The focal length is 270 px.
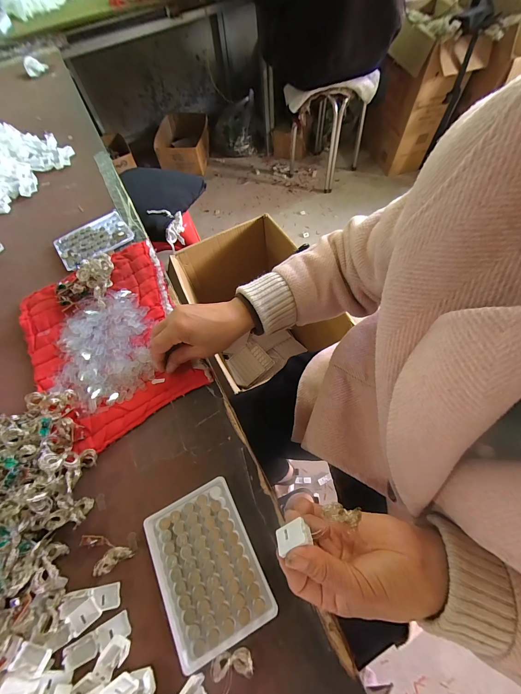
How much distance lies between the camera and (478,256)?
0.176 meters

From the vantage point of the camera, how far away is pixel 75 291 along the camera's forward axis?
0.430 metres

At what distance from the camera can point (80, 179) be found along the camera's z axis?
612 mm

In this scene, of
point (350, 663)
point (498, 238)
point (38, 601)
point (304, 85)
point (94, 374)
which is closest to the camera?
point (498, 238)

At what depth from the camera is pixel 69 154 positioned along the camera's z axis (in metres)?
0.641

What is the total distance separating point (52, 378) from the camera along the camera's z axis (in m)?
0.379

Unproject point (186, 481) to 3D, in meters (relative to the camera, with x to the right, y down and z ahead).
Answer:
(-0.086, 0.155, 0.309)

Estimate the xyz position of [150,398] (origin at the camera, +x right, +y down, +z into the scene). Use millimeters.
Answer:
(-145, 68, 355)

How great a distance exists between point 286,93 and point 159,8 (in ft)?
2.066

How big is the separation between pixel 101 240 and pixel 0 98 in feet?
3.202

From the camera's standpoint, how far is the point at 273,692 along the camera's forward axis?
0.763 ft

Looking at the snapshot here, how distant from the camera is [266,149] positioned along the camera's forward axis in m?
1.754

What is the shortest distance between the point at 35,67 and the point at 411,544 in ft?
5.137

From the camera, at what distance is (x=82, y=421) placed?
0.346 m

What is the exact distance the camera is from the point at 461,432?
0.175 metres

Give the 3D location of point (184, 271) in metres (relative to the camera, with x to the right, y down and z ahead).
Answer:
(-0.236, -0.235, 0.831)

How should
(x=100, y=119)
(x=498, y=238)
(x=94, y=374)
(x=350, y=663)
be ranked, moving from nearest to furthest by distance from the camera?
(x=498, y=238) < (x=350, y=663) < (x=94, y=374) < (x=100, y=119)

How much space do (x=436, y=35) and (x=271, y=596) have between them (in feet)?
6.167

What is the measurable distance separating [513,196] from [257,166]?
1.923m

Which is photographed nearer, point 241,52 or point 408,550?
point 408,550

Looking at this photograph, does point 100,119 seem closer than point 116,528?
No

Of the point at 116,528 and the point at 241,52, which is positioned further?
the point at 241,52

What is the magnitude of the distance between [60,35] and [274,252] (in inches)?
48.60
